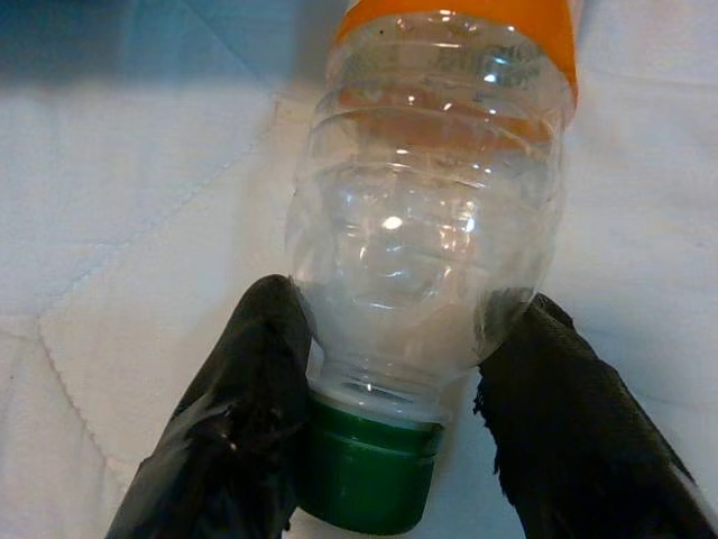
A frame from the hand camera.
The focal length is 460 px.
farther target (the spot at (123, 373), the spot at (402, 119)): the spot at (123, 373)
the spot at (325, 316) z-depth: 3 inches
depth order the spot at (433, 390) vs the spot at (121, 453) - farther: the spot at (121, 453)
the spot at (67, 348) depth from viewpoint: 5 inches
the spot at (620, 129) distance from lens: 5 inches
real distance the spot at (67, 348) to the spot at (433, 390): 4 inches
